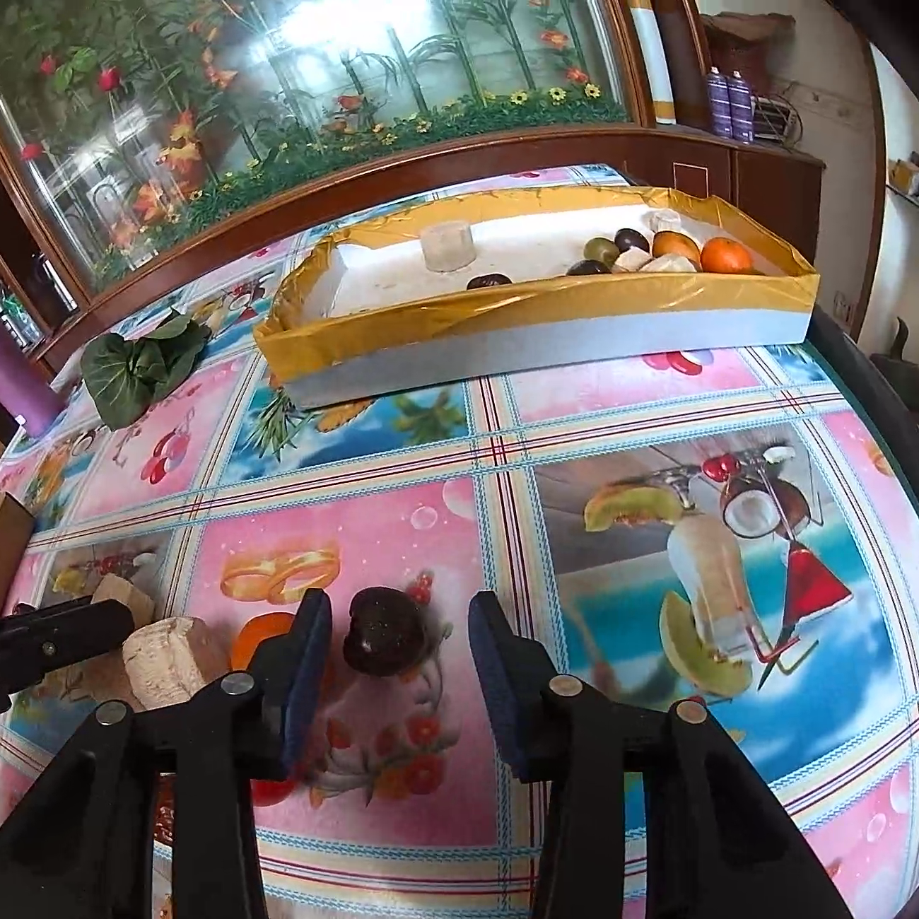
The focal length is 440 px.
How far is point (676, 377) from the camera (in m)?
0.163
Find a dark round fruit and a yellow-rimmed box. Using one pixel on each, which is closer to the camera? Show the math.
Dark round fruit: pixel (385, 642), depth ≈ 11.7 cm
Yellow-rimmed box: pixel (412, 326), depth ≈ 17.0 cm
Compare the depths: 11.7 < 17.0
Closer: dark round fruit
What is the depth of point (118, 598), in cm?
15.2
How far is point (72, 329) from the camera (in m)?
1.107
